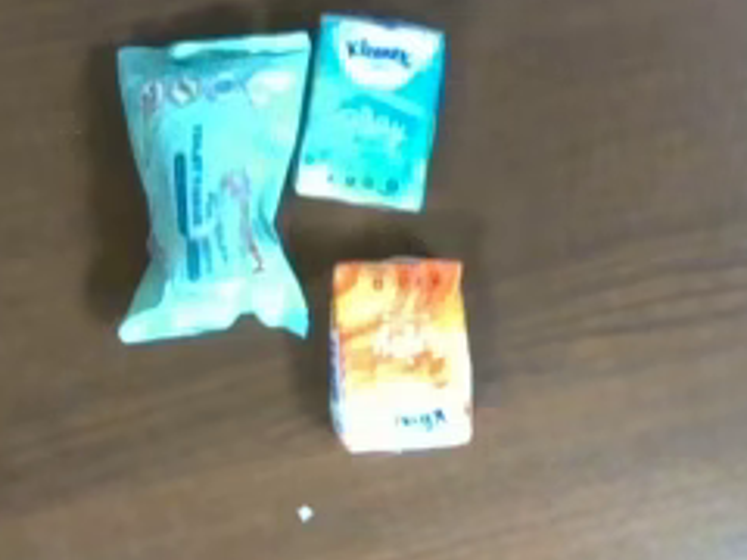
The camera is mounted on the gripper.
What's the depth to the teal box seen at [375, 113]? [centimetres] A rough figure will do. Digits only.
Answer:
41
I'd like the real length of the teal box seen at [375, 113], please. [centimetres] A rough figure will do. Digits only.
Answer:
8
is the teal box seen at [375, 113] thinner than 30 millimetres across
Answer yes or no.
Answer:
No.
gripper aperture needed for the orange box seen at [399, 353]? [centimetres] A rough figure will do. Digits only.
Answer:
6
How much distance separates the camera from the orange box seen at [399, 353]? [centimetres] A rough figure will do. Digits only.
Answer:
40
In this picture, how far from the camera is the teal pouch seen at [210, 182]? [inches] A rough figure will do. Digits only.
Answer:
15
